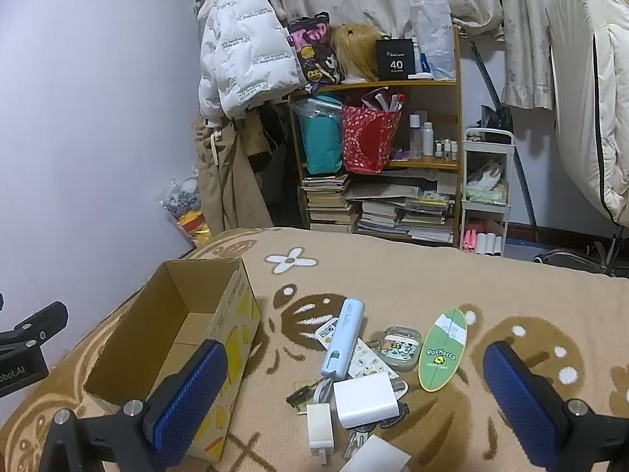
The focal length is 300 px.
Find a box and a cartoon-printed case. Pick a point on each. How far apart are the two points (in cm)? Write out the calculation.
Box: at (176, 346), depth ≈ 39.5 cm
Cartoon-printed case: at (398, 346), depth ≈ 36.6 cm
Gap in the image plane ≈ 33.4 cm
Depth gap = 39.5 - 36.6 = 2.9 cm
Total distance = sqrt(gap in the image plane^2 + depth gap^2) = sqrt(33.4^2 + 2.9^2) = 33.5 cm
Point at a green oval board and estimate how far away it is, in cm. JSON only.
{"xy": [444, 356], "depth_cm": 36.2}
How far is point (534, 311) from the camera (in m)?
0.406
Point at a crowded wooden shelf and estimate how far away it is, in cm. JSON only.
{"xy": [426, 163], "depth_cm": 111.8}
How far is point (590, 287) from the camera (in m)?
0.431
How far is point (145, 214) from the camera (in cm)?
115.1
